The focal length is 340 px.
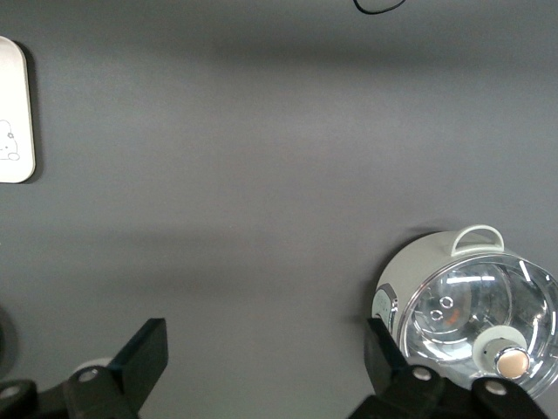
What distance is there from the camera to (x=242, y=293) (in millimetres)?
577

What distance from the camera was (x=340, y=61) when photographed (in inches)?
19.97

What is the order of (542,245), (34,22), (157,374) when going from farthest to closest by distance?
(542,245) > (34,22) > (157,374)

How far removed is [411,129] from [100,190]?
50.7 centimetres

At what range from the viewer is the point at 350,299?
0.578 m

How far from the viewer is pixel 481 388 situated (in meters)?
0.097

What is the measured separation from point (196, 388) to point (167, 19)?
61.9 centimetres

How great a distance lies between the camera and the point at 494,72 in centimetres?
50.8

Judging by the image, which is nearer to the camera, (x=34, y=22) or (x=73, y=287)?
(x=34, y=22)

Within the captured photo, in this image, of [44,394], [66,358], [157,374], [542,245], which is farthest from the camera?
[66,358]

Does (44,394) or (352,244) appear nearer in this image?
(44,394)

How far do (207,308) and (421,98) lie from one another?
49.0 cm

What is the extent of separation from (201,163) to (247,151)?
0.075m

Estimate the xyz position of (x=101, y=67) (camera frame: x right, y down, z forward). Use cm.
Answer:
(-27.5, -21.9, 51.2)

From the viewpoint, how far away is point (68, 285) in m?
0.578

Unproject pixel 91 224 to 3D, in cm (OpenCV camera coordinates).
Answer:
(-31.5, 2.3, 55.7)

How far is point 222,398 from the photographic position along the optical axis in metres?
0.615

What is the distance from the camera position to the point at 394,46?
0.503m

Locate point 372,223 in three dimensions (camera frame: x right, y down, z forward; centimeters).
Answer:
(15.0, 2.0, 55.3)

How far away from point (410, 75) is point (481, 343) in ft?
1.291

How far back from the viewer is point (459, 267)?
1.415 ft

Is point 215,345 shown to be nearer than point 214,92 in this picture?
No

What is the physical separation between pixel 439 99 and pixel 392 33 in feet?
0.400
